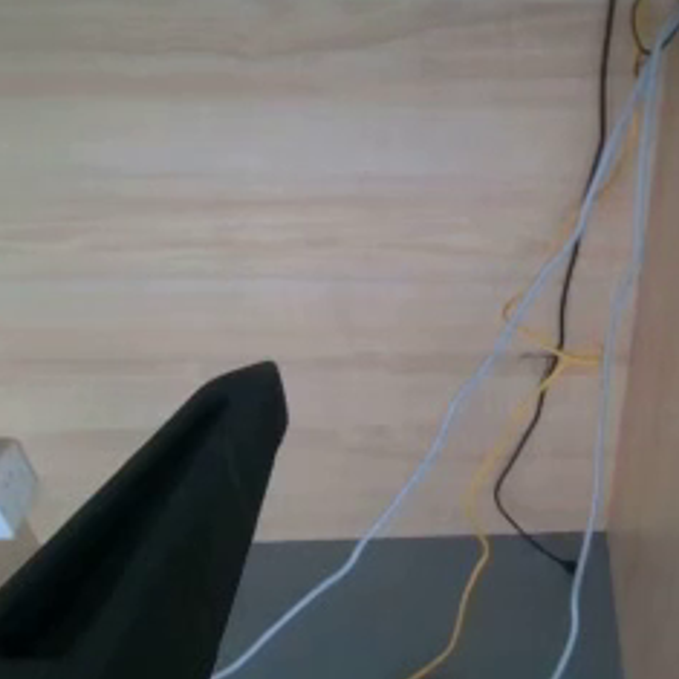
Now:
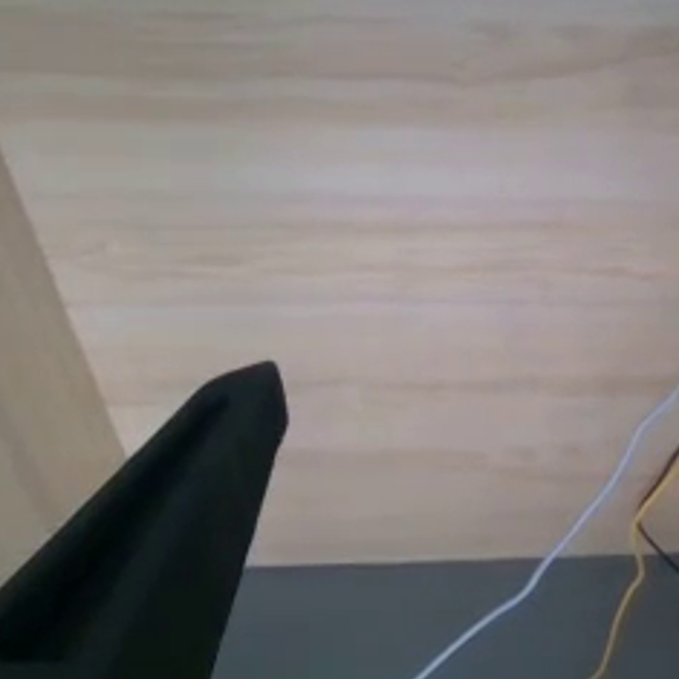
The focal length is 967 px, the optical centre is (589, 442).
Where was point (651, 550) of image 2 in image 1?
[509, 530]
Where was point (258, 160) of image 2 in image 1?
[58, 134]
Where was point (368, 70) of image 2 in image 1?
[154, 44]
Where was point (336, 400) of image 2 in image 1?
[175, 376]
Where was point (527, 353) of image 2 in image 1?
[360, 330]
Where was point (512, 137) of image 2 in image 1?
[309, 110]
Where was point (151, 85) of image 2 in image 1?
out of view
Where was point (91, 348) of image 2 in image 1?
out of view
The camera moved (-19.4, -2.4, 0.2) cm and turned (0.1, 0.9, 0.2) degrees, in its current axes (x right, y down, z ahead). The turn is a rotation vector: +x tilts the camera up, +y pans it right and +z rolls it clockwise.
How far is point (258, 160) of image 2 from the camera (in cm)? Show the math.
Match in image 1: (58, 134)
Lens distortion: small
Corrected for the turn = (58, 134) rotated by (-0.1, -0.9, -0.2) degrees = (37, 135)
Shift in x = 37 - 258 = -221 px
Pixels from centre = 37 - 589 = -552 px
Depth = (focal length · move right - pixels from centre · move ahead) / shift = (967 · (-19.4) - (-552) · 0.2) / (-221) = (-18759.8 - (-110.4)) / (-221) = -18649.4 / (-221) = 84.4 cm
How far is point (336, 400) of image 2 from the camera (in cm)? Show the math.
Match in image 1: (175, 376)
Lens distortion: small
Corrected for the turn = (175, 376) rotated by (-0.1, -0.9, -0.2) degrees = (157, 379)
Shift in x = 157 - 336 = -179 px
Pixels from centre = 157 - 589 = -432 px
Depth = (focal length · move right - pixels from centre · move ahead) / shift = (967 · (-19.4) - (-432) · 0.2) / (-179) = (-18759.8 - (-86.4)) / (-179) = -18673.4 / (-179) = 104.3 cm
